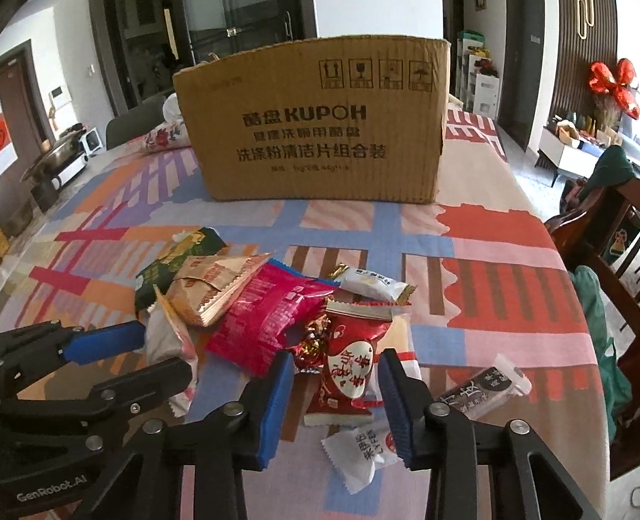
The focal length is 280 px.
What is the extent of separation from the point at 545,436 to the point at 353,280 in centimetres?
15.5

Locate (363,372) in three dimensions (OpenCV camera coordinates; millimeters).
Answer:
(20, 52, 121)

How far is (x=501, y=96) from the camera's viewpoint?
2311 millimetres

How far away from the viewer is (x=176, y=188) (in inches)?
13.65

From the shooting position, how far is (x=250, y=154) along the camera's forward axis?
0.240 meters

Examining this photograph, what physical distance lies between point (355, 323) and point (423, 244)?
0.104 m

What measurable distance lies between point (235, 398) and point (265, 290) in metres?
0.066

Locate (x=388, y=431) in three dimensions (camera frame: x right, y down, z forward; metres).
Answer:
(0.030, 0.077, 0.106)

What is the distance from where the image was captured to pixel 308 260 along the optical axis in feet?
0.688

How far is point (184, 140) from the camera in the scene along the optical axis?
462mm

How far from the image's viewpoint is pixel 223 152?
0.241m

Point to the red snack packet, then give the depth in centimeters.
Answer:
(349, 368), 12.2 centimeters

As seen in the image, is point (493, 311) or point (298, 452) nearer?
point (298, 452)

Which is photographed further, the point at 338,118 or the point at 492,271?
the point at 338,118

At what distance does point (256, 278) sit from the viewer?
16.5 centimetres

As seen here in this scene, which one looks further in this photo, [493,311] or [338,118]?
[338,118]

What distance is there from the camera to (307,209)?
10.19 inches

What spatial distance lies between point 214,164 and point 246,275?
15.7 cm
